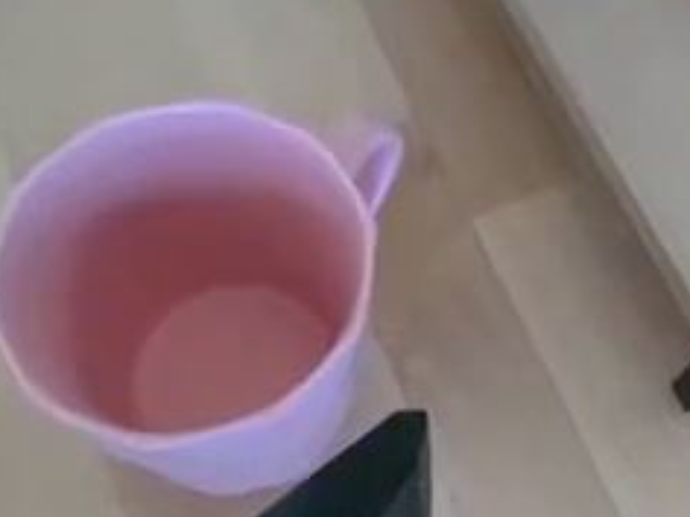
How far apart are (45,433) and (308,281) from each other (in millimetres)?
94

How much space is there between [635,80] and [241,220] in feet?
0.451

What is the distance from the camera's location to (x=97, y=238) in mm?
269

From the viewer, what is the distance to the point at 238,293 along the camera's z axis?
32.8 centimetres

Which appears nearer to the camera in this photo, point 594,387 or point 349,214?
point 349,214

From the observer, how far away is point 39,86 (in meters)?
0.373

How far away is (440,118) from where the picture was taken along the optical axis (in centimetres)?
35.9

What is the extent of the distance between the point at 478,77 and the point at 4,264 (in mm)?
198

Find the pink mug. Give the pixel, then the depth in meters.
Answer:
(185, 302), 0.326 meters

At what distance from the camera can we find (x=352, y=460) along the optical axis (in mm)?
92

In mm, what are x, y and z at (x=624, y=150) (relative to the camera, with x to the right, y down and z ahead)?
(90, -35, 300)

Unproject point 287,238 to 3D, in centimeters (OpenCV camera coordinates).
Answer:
(-1.6, -0.6, 28.9)

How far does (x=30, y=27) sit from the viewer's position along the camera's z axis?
1.265 ft

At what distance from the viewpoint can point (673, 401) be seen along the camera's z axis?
30.6 cm

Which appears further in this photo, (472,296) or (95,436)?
(472,296)

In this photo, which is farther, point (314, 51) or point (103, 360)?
point (314, 51)

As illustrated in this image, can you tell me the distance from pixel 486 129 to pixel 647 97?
0.221 feet

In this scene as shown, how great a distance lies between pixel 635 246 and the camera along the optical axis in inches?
13.07
